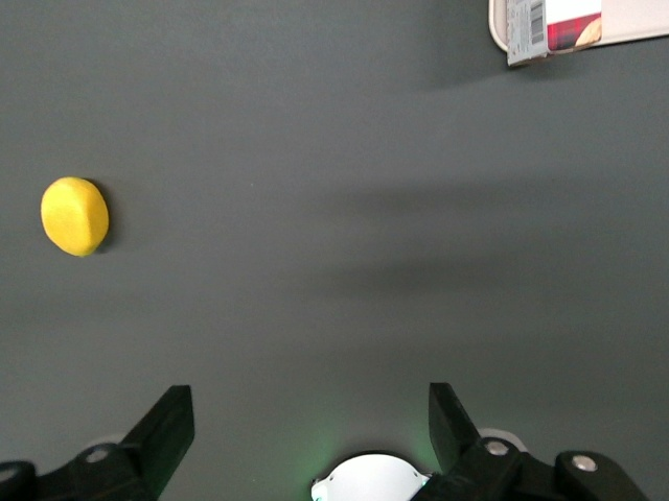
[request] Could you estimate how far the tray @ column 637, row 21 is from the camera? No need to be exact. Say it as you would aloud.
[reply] three hundred seventy-one millimetres
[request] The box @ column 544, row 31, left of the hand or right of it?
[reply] right
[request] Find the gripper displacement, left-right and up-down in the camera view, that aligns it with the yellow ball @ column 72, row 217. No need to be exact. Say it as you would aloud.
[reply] left: two hundred sixty millimetres / up: forty-nine millimetres
